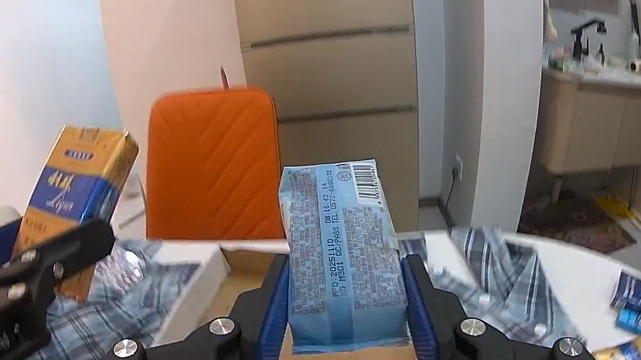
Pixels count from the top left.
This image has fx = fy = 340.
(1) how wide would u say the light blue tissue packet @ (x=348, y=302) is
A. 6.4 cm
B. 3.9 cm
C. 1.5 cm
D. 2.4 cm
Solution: B
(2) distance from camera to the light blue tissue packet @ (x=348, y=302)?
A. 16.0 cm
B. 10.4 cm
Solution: B
